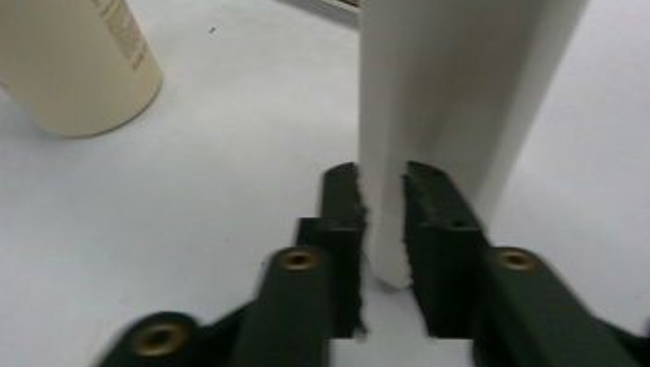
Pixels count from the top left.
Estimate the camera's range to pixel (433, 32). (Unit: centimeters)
about 8.5 centimeters
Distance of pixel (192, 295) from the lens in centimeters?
about 18.2 centimeters
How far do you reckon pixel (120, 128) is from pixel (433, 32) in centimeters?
about 21.4 centimeters
